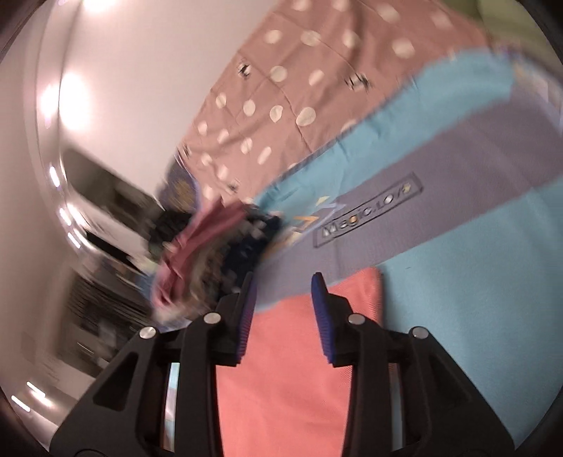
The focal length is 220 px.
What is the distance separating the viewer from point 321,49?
54.1cm

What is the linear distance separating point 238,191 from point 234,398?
0.67 metres

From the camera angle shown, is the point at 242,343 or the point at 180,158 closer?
the point at 242,343

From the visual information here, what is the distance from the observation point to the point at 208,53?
2.424 ft

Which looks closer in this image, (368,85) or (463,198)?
(463,198)

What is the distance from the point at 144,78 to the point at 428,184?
136.8cm

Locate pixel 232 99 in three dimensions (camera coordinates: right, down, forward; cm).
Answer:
(-21.9, -54.1, 82.1)

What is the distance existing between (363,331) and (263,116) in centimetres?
82.8

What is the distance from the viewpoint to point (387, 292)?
17.3cm

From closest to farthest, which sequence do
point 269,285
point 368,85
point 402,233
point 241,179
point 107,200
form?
1. point 402,233
2. point 269,285
3. point 368,85
4. point 241,179
5. point 107,200

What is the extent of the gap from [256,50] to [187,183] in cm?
81.1

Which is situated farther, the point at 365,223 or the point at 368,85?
the point at 368,85

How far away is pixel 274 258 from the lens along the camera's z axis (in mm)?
350

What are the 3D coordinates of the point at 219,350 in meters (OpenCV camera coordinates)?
(-0.022, 0.045, 0.065)

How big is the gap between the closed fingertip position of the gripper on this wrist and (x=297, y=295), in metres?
0.14

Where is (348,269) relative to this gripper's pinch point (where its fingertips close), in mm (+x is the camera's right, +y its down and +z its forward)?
(71, 14, 93)

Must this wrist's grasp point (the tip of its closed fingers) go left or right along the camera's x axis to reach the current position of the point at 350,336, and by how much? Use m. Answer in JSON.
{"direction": "right", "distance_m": 0.025}

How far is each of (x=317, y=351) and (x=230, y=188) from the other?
75.0 cm

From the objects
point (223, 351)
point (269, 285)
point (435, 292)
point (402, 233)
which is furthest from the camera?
point (269, 285)

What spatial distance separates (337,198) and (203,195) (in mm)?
902

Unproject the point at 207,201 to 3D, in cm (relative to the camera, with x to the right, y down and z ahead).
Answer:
(-37.7, -10.9, 104.7)

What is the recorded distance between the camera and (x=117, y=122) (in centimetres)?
105.4

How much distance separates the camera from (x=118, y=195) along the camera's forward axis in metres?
2.79

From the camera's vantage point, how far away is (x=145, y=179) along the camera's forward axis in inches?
56.62

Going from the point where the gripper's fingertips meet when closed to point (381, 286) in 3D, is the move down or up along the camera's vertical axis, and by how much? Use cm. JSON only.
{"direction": "down", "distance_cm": 2.3}

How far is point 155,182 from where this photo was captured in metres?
1.43

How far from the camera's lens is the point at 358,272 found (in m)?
0.20
